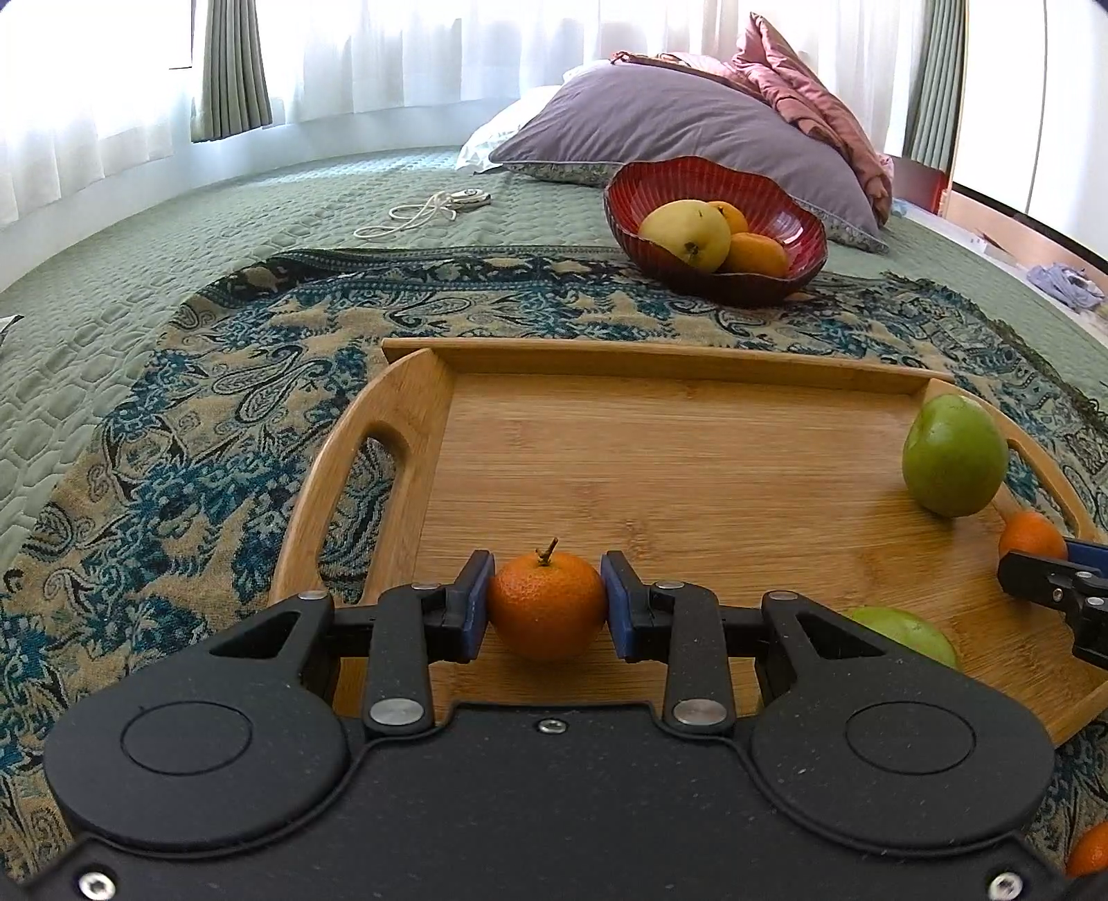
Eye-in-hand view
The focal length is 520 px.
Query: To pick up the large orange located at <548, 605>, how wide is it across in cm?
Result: 3.0
